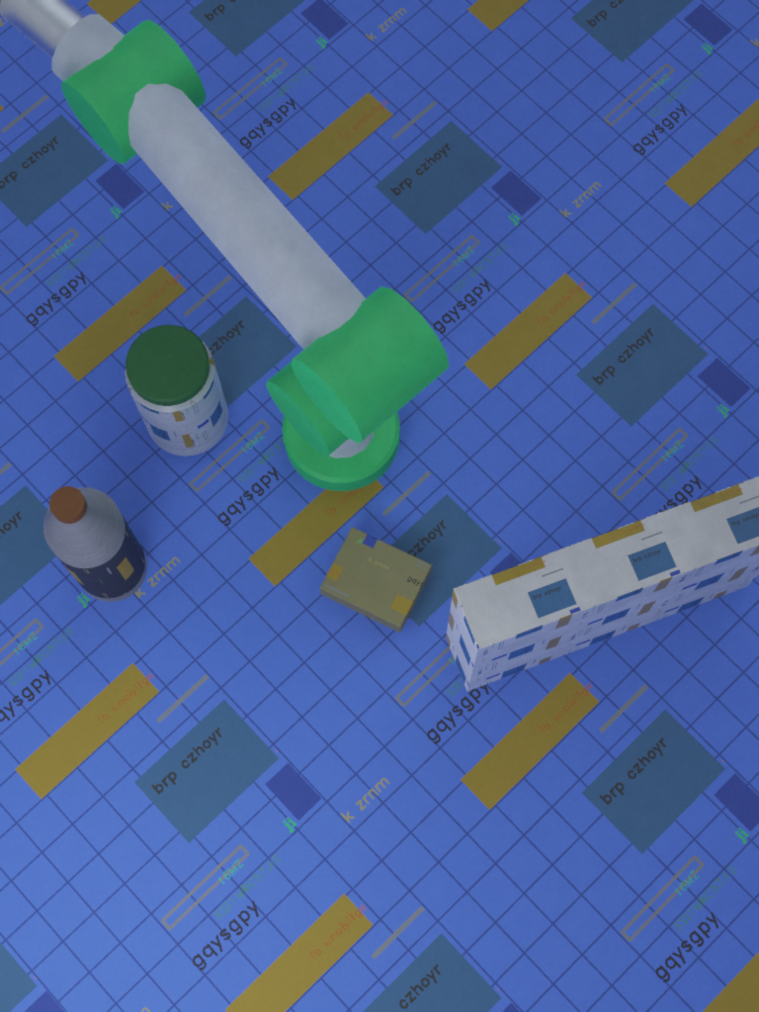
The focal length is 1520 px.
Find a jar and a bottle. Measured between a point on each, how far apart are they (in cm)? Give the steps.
Jar: at (177, 389), depth ~ 139.7 cm
Bottle: at (95, 543), depth ~ 133.8 cm
Offset across the image ~ 15.4 cm
Depth offset = 139.7 - 133.8 = 5.9 cm
Total distance = sqrt(offset across the image**2 + depth offset**2) = sqrt(15.4**2 + 5.9**2) = 16.5 cm
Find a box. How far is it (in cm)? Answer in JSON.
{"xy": [605, 585], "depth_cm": 128.9}
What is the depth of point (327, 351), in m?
1.223
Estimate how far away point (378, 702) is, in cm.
146.4
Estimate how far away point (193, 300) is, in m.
1.589
